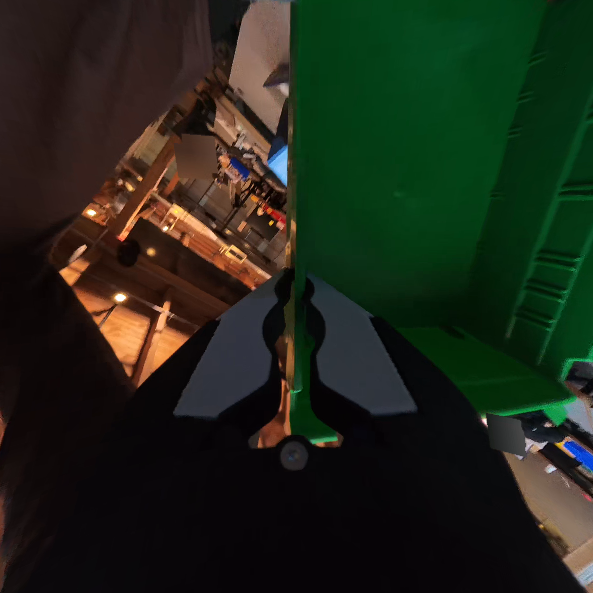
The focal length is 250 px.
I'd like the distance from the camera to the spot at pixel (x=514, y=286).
about 8.2 inches
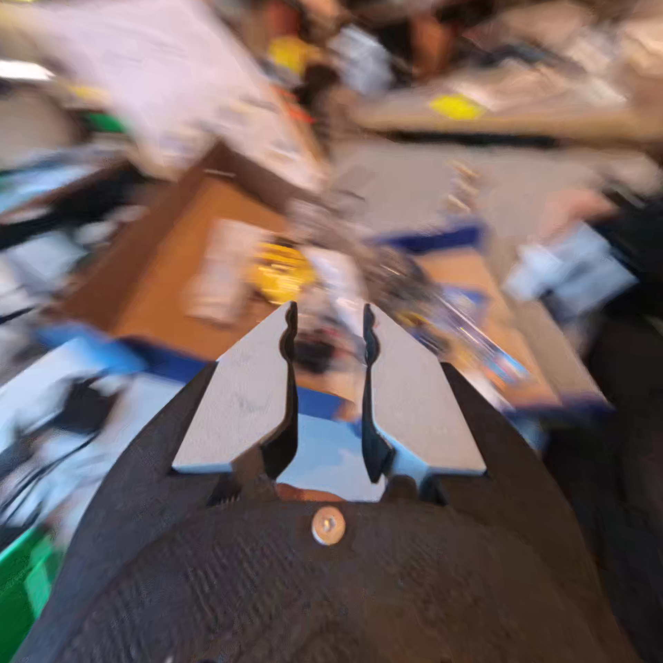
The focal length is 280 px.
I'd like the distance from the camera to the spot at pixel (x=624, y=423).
about 13.7 inches
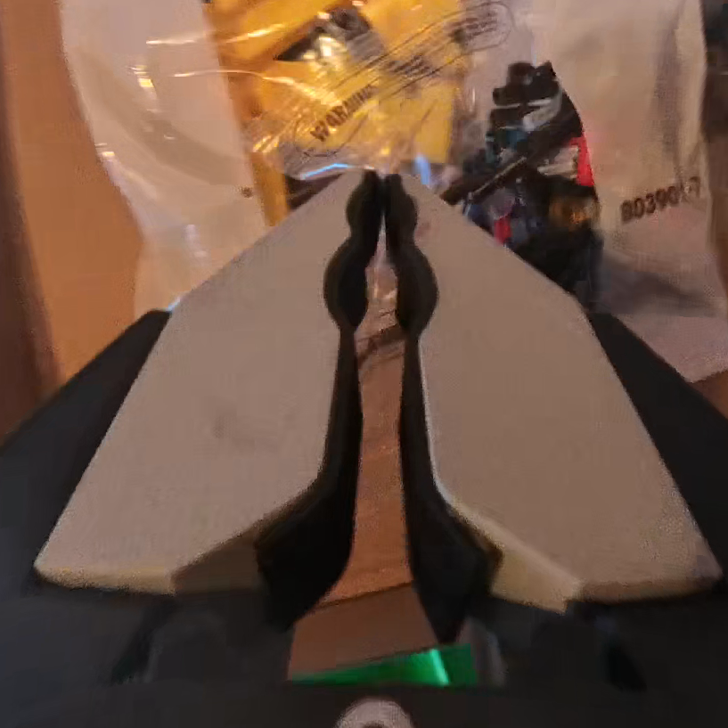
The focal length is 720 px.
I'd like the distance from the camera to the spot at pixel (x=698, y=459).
about 3.0 inches
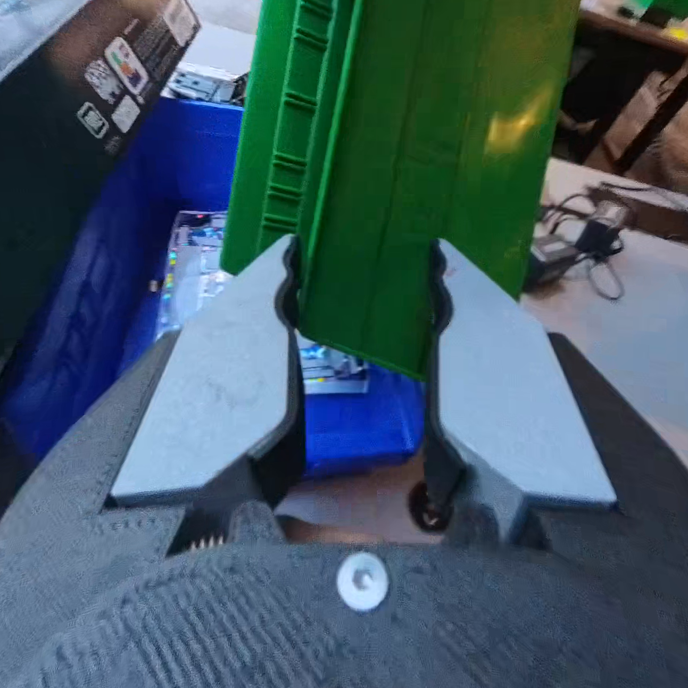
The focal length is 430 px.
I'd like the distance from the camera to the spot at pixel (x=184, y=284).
about 14.3 inches
